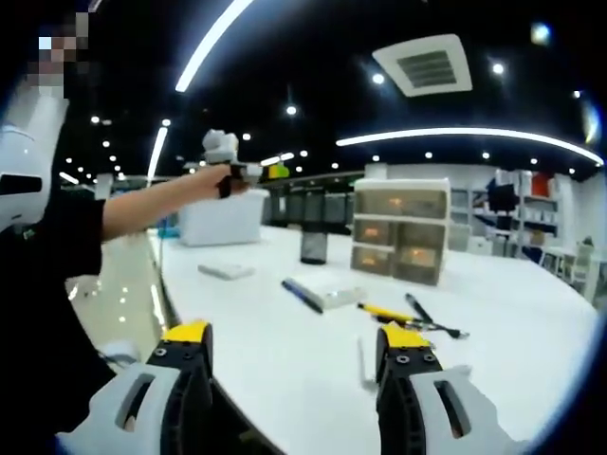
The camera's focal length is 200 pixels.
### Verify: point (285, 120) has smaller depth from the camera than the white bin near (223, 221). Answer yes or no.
No.

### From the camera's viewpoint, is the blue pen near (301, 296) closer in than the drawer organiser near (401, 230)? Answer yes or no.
Yes.

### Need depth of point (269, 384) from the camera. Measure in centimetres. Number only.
13.4

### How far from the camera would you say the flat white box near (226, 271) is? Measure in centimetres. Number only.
40.2

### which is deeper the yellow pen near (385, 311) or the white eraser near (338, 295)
white eraser

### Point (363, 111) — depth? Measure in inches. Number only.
113.8

